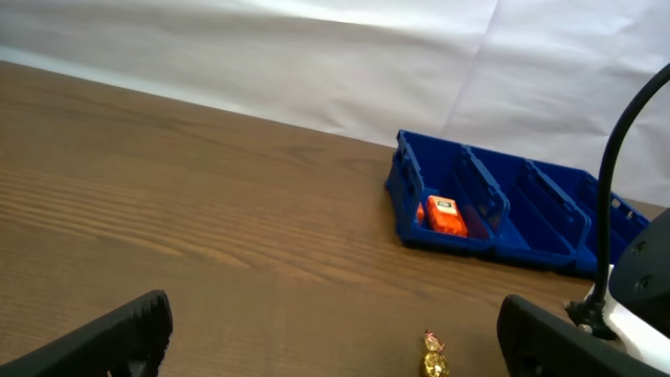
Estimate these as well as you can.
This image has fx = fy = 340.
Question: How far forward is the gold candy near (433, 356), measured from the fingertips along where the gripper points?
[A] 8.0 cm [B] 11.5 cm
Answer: [B]

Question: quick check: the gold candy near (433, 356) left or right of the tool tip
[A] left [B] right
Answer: [B]

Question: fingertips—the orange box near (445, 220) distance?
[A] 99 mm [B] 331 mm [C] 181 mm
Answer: [B]

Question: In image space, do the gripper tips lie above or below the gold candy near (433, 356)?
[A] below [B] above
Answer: [B]

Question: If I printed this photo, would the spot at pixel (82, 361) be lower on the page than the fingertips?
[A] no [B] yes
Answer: [B]

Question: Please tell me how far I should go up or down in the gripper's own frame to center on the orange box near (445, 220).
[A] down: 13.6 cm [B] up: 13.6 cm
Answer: [A]

